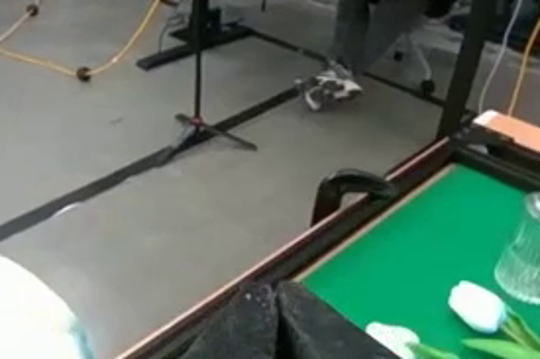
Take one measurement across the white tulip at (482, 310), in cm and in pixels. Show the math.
Physical size ≈ 4.8 cm
Endpoints: (450, 294), (504, 321)
Size in pixels = √((504 - 450)² + (321 - 294)²) = 60 px
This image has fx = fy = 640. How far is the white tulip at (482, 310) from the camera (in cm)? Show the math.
Depth = focal length × physical size / size in pixels = 640 × 4.8 / 60 = 51.2 cm
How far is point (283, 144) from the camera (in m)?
2.422
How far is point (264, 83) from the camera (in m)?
2.865
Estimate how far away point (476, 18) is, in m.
2.068
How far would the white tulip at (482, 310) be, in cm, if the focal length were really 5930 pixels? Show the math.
Depth = focal length × physical size / size in pixels = 5930 × 4.8 / 60 = 474.4 cm
